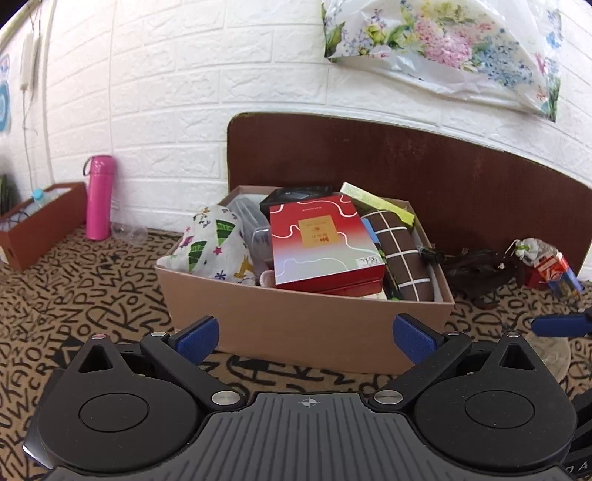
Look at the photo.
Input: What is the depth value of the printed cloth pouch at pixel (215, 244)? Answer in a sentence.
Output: Its depth is about 11.1 inches.
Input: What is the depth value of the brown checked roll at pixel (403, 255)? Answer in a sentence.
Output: Its depth is about 12.0 inches.
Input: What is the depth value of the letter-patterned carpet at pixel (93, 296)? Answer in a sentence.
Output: Its depth is about 14.0 inches.
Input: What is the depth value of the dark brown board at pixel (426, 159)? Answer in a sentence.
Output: Its depth is about 16.8 inches.
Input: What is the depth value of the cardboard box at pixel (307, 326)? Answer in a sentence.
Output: Its depth is about 10.2 inches.
